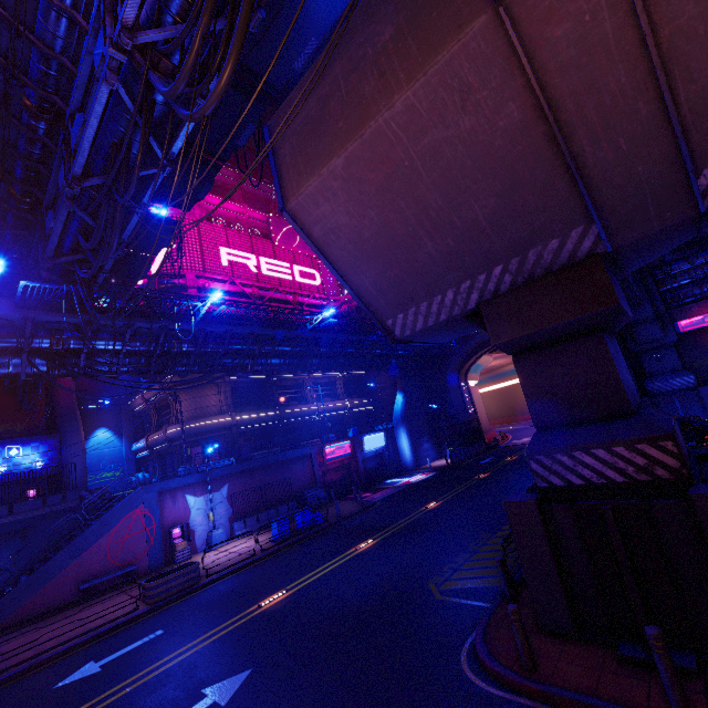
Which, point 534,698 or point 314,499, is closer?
point 534,698

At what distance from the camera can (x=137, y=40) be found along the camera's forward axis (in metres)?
7.46

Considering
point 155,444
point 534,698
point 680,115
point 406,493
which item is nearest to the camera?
point 680,115

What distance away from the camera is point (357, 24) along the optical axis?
7520mm

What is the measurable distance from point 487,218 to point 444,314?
2794 millimetres

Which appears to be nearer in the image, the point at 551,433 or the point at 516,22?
the point at 516,22

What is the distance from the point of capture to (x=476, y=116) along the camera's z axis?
657 cm

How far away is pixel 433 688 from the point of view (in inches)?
274

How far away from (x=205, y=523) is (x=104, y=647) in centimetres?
1066

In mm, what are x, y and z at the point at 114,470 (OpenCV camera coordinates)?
(-24272, 11828, 35875)

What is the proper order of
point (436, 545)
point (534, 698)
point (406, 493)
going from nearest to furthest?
point (534, 698)
point (436, 545)
point (406, 493)

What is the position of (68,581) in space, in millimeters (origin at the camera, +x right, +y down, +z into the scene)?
(-13935, 11078, 17250)

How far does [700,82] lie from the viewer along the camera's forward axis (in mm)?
5391

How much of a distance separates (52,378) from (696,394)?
39317 millimetres

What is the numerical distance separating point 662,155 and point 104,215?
45.3 feet

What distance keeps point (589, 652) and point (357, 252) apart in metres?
9.76

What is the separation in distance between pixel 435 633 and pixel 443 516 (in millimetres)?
10275

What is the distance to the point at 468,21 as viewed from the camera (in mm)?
5848

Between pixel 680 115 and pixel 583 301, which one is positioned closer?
pixel 680 115

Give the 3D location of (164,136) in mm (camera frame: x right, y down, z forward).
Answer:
(-5866, -6721, 10945)

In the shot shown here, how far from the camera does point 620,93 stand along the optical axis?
5.75 meters

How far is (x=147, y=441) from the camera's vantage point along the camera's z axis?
3388 centimetres

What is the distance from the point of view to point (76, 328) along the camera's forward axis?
15578 mm
